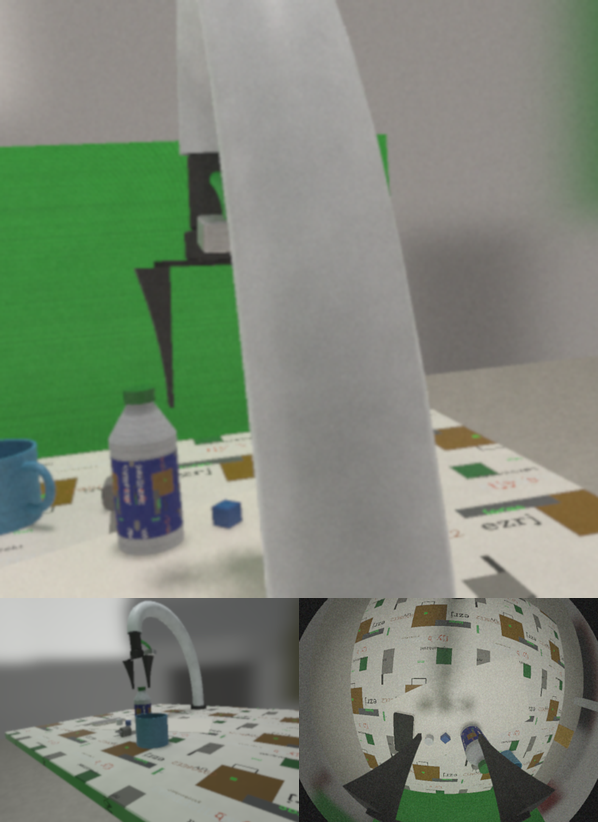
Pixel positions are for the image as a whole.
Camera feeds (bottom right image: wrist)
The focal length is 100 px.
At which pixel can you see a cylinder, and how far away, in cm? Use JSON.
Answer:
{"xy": [429, 739], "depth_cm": 28.0}

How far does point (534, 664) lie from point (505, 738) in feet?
0.97

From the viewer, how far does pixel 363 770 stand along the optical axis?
1443 millimetres

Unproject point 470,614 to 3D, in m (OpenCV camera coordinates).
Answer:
(0.071, -0.301, 0.216)

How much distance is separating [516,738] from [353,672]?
66.8cm

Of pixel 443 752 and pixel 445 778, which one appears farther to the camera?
pixel 445 778

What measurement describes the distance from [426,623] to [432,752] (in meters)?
0.41

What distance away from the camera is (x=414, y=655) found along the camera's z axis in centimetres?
24.8

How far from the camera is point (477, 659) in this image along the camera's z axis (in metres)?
0.26

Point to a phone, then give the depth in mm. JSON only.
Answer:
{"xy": [403, 729], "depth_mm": 288}

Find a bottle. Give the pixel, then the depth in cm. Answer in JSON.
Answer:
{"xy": [474, 746], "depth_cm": 19.4}

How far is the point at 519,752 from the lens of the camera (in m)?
0.34

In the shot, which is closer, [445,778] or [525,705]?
[525,705]

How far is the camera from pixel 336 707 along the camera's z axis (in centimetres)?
110.1

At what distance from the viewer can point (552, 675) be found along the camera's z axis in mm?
261

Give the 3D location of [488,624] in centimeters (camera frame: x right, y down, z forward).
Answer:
(12.4, -26.9, 22.5)

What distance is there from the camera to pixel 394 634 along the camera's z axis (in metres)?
0.23

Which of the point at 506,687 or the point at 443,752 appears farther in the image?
the point at 443,752

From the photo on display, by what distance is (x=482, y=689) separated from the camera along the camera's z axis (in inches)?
10.78

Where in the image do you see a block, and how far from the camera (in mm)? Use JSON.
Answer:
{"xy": [445, 738], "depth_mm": 282}

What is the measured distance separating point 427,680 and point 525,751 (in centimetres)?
48.5
